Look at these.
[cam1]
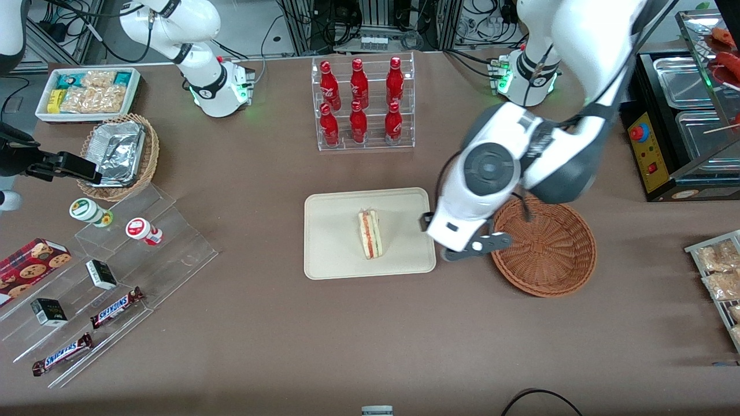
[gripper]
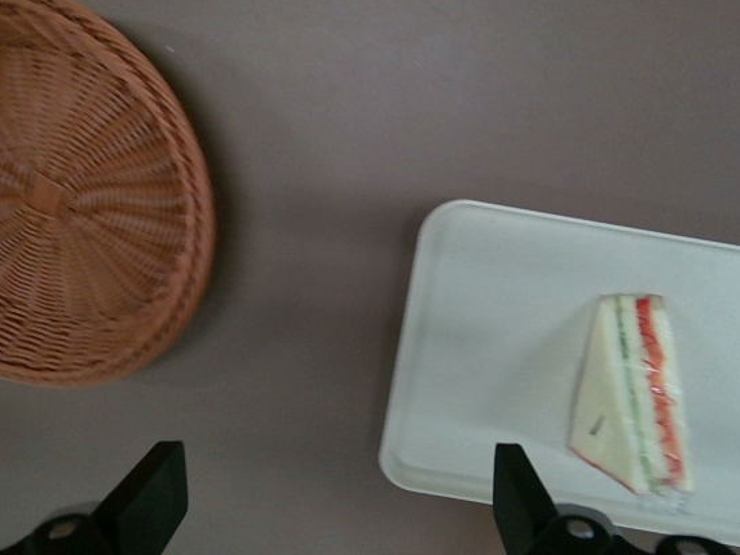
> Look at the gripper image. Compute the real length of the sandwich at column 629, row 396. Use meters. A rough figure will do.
0.14m.
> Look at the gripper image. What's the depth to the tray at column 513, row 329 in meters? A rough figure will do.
0.43m.
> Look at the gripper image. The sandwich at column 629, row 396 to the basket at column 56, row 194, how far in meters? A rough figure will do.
0.46m.
